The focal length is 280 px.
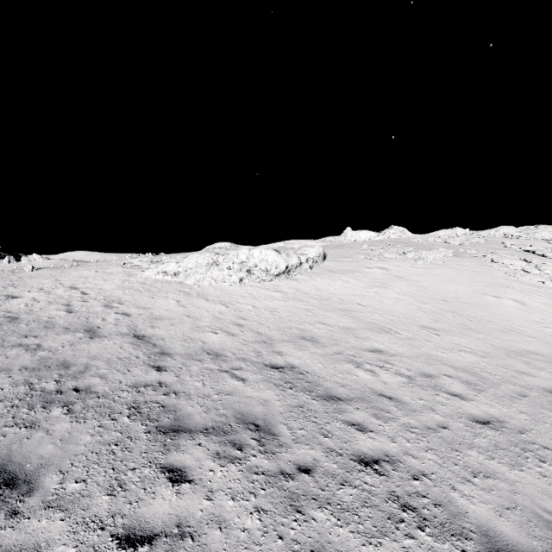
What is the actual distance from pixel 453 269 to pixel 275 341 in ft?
64.4

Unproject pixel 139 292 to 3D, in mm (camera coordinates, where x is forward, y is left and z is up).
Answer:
(17766, 8800, -1083)

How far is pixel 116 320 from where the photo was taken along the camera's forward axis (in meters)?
12.7

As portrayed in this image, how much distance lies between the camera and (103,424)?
5754 mm

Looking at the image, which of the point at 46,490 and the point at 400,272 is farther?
the point at 400,272

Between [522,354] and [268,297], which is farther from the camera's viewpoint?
[268,297]

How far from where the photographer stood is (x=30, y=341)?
9.71 metres

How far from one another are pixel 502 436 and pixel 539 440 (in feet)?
3.19

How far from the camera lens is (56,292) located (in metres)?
17.4

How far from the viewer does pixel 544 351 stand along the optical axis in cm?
1227

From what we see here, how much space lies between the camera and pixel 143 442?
5367 mm

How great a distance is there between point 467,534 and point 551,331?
49.3 ft

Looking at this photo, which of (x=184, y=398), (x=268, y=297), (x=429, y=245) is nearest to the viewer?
(x=184, y=398)

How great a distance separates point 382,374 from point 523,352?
766cm

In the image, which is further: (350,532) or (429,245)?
(429,245)

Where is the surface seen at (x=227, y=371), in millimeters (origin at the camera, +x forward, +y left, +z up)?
(8609, 1520, -2973)

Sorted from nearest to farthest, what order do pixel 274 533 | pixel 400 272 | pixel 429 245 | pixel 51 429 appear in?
pixel 274 533
pixel 51 429
pixel 400 272
pixel 429 245

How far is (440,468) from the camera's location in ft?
18.3

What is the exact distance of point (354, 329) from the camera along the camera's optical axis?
13.2m

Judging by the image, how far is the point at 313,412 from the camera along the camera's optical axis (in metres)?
6.91

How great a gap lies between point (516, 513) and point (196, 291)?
16.8 meters

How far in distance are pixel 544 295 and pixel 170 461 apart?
80.9ft

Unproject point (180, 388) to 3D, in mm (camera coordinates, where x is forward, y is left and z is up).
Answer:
(7422, 2563, -3027)
